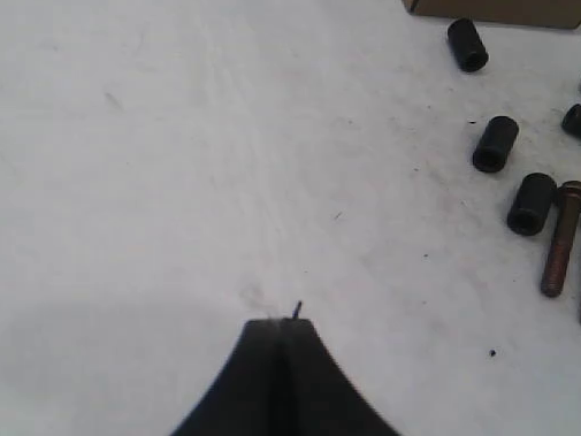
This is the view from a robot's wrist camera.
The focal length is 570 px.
> I want to know how far the point at x=547, y=427 is from the camera. Give it in inches. Number only.
9
> What is the distance between the camera and the point at x=284, y=111, in inches? Number only.
12
> What distance separates the point at x=155, y=341 from the camera, in inches? Number only.
8
> Find the depth of the point at x=231, y=324. Give it in inches. Number only.
9
> I want to know how far the point at x=6, y=267 is from the camera. Give it in inches. Number only.
8
> Let me know the depth of the point at x=507, y=413. Give it in inches. Number only.
9
> What is the distance between the point at x=547, y=427 and the point at x=284, y=111, measured point to point, in inches? Number only.
7
